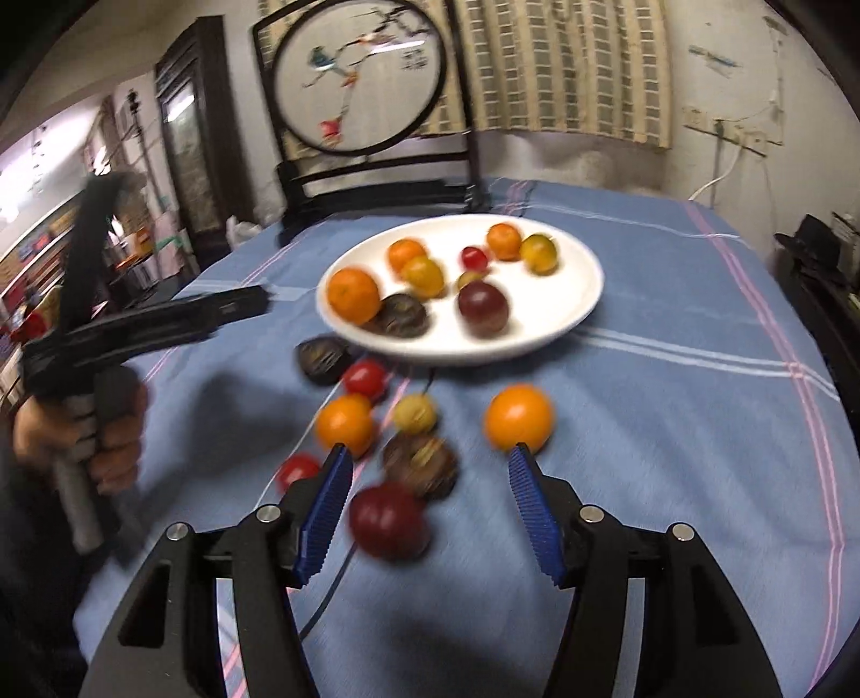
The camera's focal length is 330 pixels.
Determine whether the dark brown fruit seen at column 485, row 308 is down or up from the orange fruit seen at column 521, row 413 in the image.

up

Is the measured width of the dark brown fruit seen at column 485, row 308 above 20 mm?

yes

